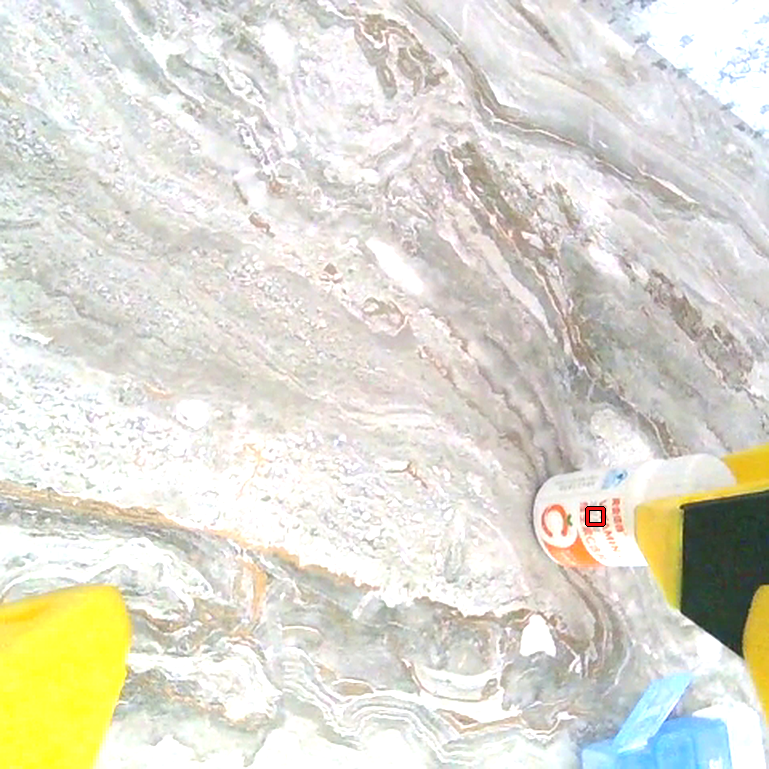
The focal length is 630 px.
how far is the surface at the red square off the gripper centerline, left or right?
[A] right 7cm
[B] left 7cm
[A] right 7cm

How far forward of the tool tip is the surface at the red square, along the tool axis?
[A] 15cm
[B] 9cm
[A] 15cm

